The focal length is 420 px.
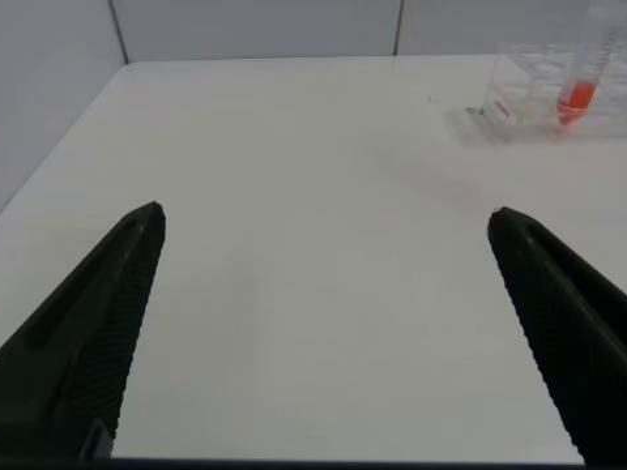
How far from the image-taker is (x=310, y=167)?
0.398 meters

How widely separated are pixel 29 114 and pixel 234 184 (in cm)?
21.0

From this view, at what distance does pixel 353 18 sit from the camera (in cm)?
57.3

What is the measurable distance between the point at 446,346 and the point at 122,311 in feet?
0.723

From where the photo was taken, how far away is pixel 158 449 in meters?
0.215

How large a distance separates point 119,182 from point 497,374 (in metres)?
0.340

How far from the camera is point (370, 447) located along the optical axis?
22.0cm

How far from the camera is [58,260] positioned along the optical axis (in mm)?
309

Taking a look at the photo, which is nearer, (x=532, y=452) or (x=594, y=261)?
(x=532, y=452)

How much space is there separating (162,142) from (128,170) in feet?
0.175

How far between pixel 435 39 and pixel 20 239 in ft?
1.868

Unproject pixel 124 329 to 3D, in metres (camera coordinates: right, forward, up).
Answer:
(-0.040, 0.087, -0.020)

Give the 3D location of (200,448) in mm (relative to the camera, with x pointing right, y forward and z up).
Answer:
(-59, 216, -111)

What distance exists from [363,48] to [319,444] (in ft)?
1.752

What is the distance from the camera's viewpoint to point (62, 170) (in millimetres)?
393

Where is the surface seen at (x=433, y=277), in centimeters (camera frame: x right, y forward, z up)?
(8.4, 30.4, -3.0)

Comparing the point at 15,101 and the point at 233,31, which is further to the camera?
the point at 233,31

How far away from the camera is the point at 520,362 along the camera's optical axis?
0.257 m

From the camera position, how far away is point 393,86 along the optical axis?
522mm

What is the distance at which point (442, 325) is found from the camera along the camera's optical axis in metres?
0.275

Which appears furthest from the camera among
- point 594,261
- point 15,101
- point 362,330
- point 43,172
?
point 43,172

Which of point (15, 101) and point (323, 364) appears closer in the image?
point (323, 364)

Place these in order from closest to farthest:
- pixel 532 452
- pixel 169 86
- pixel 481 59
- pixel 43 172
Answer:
pixel 532 452
pixel 43 172
pixel 169 86
pixel 481 59
